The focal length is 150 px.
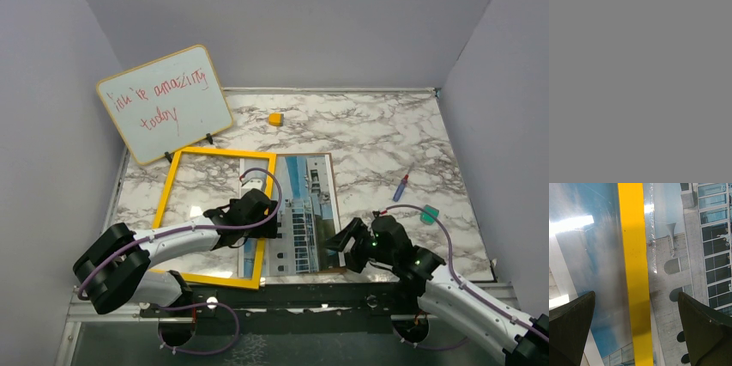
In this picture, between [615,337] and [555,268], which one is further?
[615,337]

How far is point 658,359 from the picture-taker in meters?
0.197

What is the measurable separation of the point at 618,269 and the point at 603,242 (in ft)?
0.104

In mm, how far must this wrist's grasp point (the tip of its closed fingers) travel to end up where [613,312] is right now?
39

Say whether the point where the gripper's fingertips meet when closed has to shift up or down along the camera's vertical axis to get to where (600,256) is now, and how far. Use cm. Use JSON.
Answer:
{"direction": "up", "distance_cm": 3.9}

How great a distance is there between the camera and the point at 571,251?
145 millimetres

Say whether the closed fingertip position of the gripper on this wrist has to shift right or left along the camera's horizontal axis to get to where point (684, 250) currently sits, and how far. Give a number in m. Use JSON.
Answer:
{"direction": "right", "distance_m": 0.054}

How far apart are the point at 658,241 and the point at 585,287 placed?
9.1 centimetres

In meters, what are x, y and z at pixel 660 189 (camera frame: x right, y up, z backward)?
(0.020, 0.085, -0.149)

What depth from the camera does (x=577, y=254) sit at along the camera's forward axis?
14.7 centimetres

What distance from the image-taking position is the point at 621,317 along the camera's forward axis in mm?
172

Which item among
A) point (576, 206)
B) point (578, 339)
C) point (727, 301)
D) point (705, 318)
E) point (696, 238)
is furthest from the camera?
point (727, 301)

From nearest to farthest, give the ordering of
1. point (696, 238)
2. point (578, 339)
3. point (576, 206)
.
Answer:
1. point (578, 339)
2. point (576, 206)
3. point (696, 238)

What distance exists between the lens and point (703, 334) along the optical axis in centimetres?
8.6

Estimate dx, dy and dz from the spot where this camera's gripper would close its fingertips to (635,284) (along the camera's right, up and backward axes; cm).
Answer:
(-0.1, 1.1, 0.6)

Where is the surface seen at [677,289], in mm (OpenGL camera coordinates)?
(44, -18, -176)

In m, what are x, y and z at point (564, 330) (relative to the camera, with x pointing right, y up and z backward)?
(-0.047, -0.034, -0.091)

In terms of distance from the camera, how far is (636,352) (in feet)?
0.521

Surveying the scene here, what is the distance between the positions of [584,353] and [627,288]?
10.0 centimetres

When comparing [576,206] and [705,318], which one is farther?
[576,206]

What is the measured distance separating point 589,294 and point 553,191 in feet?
0.315

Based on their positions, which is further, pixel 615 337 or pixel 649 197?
pixel 615 337

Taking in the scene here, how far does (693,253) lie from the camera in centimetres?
17.1

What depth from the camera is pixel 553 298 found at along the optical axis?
151mm

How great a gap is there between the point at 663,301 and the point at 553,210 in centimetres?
14.4

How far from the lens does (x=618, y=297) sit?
0.545ft

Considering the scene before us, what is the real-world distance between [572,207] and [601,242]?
0.040 m
